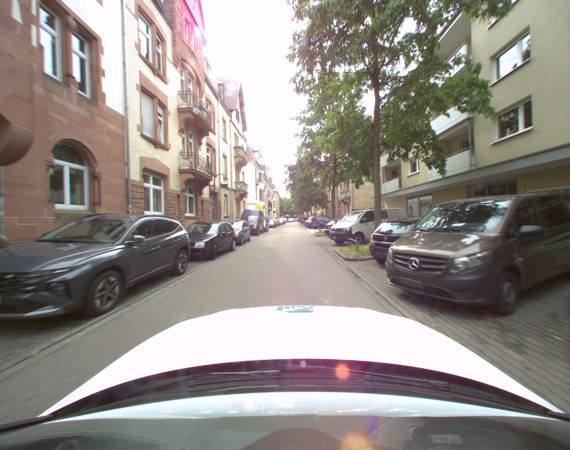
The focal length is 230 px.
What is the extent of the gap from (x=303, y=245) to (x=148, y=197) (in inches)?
326

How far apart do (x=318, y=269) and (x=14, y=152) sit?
752cm

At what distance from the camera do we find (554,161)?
7.37m

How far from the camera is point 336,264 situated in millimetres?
7787

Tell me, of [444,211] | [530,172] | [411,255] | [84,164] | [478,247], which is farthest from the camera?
[530,172]

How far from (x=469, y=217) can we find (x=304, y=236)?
15524mm

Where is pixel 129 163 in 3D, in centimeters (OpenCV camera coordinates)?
(-621, -244, 948)

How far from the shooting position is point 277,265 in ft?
25.1

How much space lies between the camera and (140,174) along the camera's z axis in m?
10.2

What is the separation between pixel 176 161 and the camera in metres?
13.3

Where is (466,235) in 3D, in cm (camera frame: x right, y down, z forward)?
(292, 17, 366)

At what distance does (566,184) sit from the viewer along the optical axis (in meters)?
7.94

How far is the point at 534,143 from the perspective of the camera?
29.0 ft

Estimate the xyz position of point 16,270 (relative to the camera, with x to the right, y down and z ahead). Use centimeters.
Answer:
(-364, 61, 331)

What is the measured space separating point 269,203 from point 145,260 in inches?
2229

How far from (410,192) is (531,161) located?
883 cm

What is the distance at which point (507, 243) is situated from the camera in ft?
11.8

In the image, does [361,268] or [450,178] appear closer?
[361,268]

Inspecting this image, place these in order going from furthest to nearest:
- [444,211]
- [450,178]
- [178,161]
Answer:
[178,161]
[450,178]
[444,211]

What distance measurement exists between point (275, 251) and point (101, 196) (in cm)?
692

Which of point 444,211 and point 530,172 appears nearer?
point 444,211

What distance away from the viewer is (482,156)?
37.4ft

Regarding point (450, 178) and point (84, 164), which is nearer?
point (84, 164)
